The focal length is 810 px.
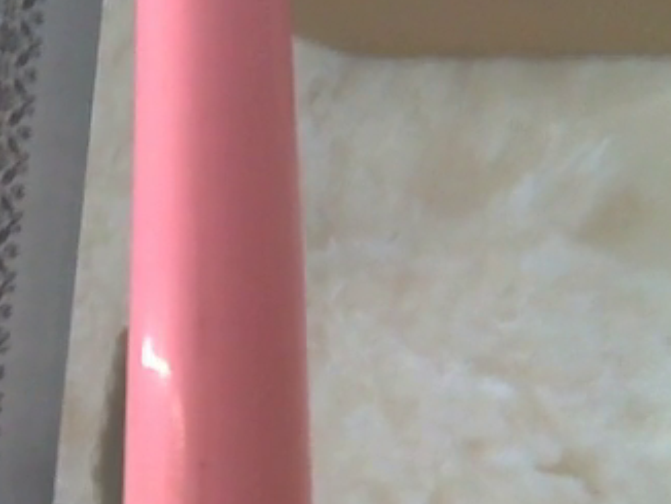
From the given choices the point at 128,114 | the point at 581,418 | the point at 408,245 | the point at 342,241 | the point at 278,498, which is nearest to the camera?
the point at 278,498

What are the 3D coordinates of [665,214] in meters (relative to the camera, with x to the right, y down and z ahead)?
(0.097, -0.010, 0.260)

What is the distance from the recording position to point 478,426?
11.84 inches

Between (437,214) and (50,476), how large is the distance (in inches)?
22.54

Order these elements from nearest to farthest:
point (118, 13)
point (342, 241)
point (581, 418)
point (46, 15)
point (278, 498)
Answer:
1. point (278, 498)
2. point (581, 418)
3. point (342, 241)
4. point (118, 13)
5. point (46, 15)

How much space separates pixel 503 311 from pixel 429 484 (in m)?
0.073

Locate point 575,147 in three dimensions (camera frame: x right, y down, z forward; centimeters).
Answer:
(7.9, -3.4, 29.1)

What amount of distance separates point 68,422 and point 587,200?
0.522 metres

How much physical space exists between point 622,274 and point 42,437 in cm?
63.9

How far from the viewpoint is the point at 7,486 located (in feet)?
2.385

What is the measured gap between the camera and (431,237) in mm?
341

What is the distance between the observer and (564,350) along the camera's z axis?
27.8cm

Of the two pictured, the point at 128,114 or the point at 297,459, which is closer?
the point at 297,459

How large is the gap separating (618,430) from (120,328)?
426 millimetres

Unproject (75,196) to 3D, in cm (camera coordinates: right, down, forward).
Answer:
(-26.4, -5.8, 80.9)

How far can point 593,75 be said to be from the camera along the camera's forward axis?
291 millimetres

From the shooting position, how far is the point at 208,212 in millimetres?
56

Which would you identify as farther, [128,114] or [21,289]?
[21,289]

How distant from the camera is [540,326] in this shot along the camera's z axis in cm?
28.8

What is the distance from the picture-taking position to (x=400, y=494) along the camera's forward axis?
326mm

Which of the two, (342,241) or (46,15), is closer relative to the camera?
(342,241)

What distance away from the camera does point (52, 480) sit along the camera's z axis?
0.753 metres
